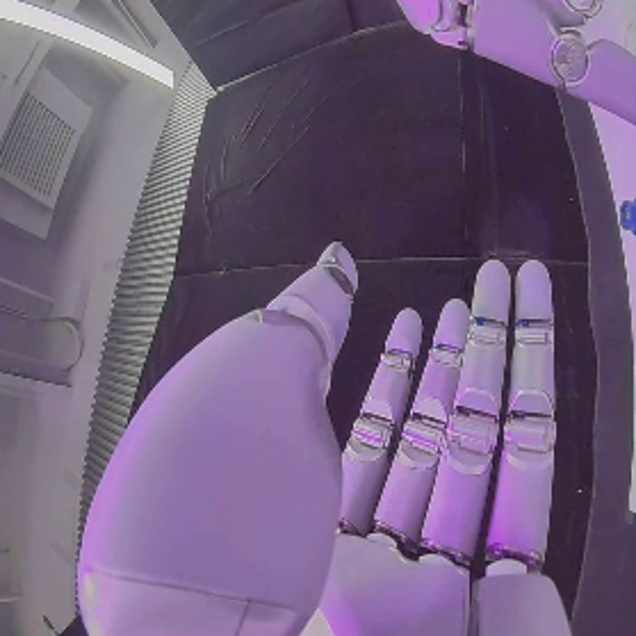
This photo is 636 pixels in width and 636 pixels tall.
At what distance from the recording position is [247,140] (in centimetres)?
115.1

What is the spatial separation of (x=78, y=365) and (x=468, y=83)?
78.87 inches

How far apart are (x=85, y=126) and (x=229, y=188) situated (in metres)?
1.450

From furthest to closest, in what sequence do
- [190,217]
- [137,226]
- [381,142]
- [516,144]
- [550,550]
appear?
[137,226] → [190,217] → [381,142] → [516,144] → [550,550]

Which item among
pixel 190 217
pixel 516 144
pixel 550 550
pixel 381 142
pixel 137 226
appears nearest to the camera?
pixel 550 550

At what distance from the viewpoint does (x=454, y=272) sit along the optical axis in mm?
703

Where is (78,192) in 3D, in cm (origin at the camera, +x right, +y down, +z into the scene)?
(-147.6, -66.7, 152.9)

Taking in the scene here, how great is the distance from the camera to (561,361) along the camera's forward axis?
0.545 m

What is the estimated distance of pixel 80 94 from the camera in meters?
1.519

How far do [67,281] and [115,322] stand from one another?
1.629ft

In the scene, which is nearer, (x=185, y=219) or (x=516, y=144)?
(x=516, y=144)

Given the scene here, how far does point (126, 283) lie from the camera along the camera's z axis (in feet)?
4.453

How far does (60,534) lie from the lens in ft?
3.824

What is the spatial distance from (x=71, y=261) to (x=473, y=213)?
196.9 cm

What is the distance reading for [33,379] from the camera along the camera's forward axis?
1.305m

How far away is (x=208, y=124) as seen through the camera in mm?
1321

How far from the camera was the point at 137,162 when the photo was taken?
5.387 feet

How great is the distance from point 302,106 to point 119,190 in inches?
48.80

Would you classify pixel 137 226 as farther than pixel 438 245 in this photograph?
Yes

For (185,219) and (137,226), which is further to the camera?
(137,226)

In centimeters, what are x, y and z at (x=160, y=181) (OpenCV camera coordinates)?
(-81.5, -59.2, 144.5)

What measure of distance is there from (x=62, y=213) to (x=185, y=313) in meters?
1.284

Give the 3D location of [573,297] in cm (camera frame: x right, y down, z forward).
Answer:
(57.9, -5.1, 56.3)
